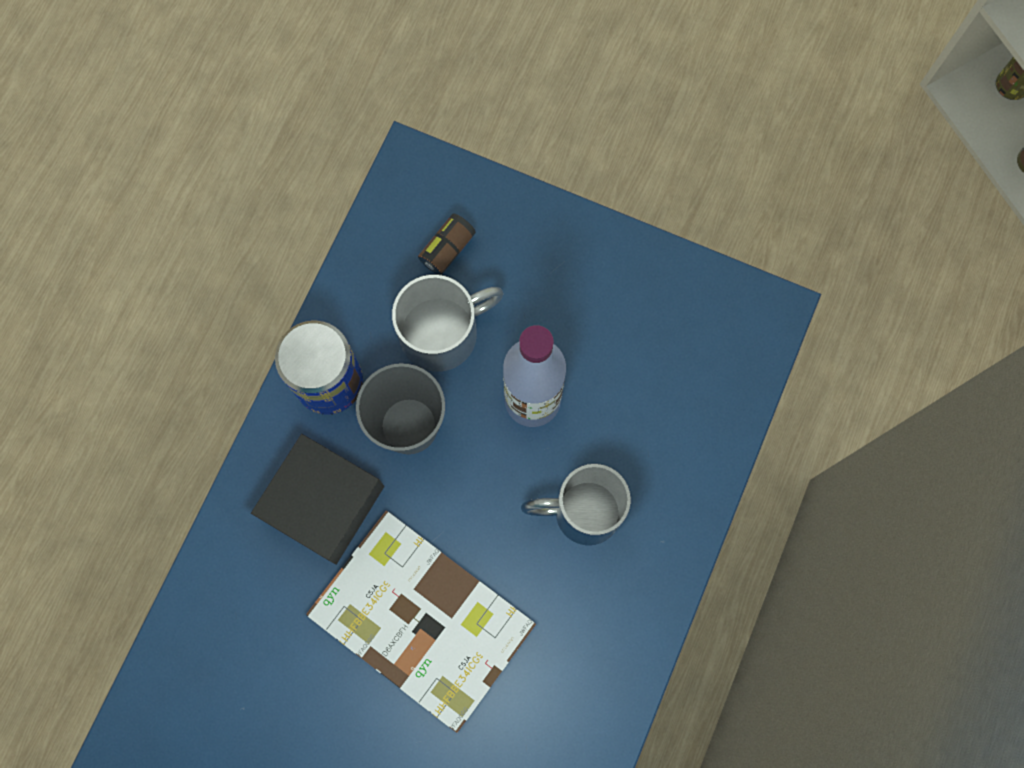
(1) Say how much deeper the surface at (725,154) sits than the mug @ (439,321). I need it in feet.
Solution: ~3.2 feet
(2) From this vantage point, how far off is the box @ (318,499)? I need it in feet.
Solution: ~3.9 feet
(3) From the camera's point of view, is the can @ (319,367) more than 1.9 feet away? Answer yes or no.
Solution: yes
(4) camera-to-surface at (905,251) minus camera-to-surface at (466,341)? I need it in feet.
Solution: ~3.3 feet
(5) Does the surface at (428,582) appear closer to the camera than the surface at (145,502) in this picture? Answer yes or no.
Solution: yes
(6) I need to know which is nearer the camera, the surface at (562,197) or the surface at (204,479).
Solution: the surface at (562,197)
